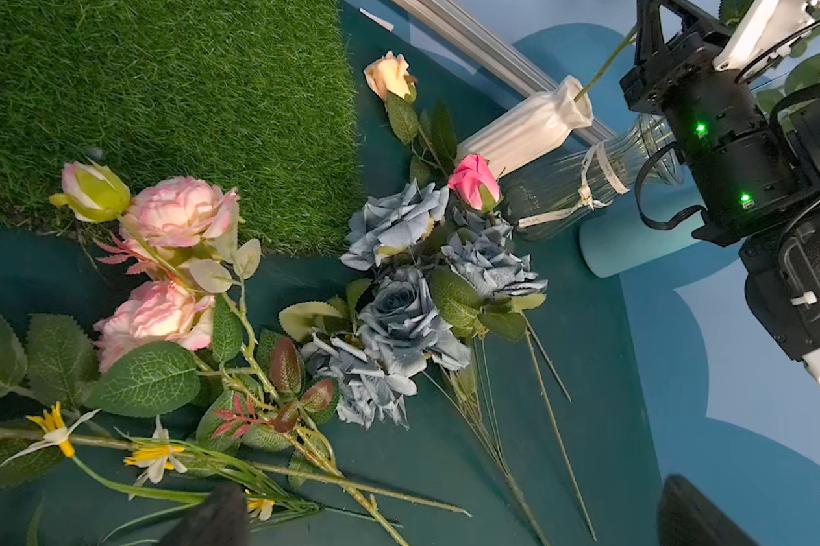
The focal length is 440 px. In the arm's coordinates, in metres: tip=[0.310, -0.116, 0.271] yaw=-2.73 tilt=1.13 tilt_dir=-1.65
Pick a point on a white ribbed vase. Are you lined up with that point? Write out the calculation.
White ribbed vase: pixel (519, 133)
Going straight down, the gripper lands at: (177, 472)
Offset right in the picture ≈ 0.230 m
Offset up in the picture ≈ 0.290 m
Picture right, in the arm's axes = (cos(yaw), sin(yaw)) = (cos(-2.73), sin(-2.73)) = (-0.916, -0.400)
Picture up, in the arm's axes = (-sin(yaw), cos(yaw)) = (0.400, -0.916)
Move = offset right × picture right + offset up × picture up = 0.230 × (-0.916, -0.400) + 0.290 × (0.400, -0.916) = (-0.095, -0.358) m
New position = tip + move = (0.310, -0.116) + (-0.095, -0.358) = (0.215, -0.474) m
Distance to move = √((-0.095)² + (-0.358)²) = 0.370 m
Lined up (within 0.02 m)? 0.370 ≥ 0.02, so no
